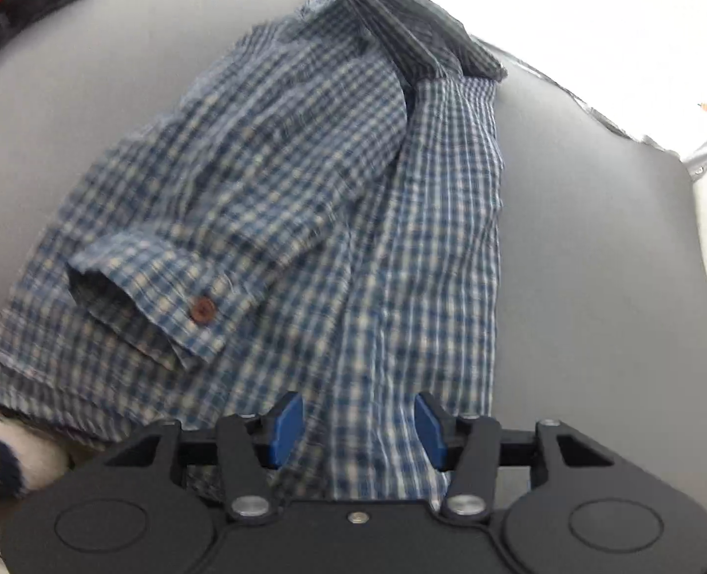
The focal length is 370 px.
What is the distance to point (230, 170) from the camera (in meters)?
0.222

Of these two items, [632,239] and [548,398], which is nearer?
[548,398]

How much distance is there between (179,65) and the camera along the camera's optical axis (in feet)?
0.986

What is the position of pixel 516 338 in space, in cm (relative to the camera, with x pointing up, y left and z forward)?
(-3.9, -12.6, 26.2)

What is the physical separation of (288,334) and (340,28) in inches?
11.77

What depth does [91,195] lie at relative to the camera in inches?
7.78

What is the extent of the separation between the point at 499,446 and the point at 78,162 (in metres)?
0.327

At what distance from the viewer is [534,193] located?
0.356 meters

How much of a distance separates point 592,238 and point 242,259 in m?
0.380

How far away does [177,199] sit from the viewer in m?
0.206

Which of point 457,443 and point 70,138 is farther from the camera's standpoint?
point 70,138

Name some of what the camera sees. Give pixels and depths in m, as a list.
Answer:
- buttoned cuff (176, 303): 0.170 m
- grey table (600, 288): 0.327 m
- blue checked shirt (304, 214): 0.219 m

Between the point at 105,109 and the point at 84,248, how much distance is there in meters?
0.167

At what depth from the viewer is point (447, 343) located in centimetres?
22.1

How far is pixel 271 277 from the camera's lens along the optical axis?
20.5cm

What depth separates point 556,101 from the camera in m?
0.526

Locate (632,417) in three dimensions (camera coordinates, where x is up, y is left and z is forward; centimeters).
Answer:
(-12.5, -27.6, 26.8)

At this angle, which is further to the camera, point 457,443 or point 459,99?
point 459,99
